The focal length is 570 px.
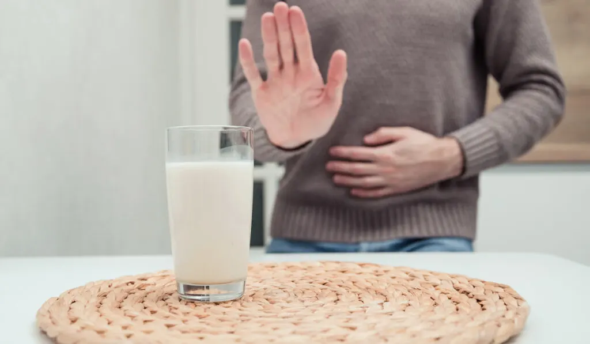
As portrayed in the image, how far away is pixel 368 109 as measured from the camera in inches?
41.5

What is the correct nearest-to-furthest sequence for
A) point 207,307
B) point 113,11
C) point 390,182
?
point 207,307
point 390,182
point 113,11

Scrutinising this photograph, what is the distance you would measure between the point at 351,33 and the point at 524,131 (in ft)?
1.22

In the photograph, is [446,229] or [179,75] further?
[179,75]

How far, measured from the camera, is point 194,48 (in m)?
2.14

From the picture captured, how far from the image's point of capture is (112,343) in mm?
353

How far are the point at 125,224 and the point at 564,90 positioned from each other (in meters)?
1.05

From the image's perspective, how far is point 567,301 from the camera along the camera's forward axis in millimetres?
517

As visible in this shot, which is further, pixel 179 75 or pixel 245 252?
pixel 179 75

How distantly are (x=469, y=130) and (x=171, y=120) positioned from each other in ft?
3.97

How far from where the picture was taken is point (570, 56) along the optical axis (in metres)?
2.01

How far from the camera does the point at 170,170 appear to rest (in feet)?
1.63

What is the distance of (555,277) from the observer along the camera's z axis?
644mm

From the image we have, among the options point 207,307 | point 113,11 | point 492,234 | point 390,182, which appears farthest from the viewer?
point 492,234

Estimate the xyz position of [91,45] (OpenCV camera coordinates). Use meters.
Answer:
(-0.43, -0.27, 1.22)

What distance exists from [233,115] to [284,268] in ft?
1.68

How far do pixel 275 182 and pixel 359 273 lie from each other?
1541 mm

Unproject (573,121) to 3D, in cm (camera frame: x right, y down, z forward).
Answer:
(98, -18, 201)

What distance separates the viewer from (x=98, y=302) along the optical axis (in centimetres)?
47

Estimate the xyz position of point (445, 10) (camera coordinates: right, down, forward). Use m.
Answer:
(0.28, -0.30, 1.05)

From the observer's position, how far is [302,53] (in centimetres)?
71

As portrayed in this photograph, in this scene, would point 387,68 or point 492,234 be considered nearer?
point 387,68

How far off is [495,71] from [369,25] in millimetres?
286
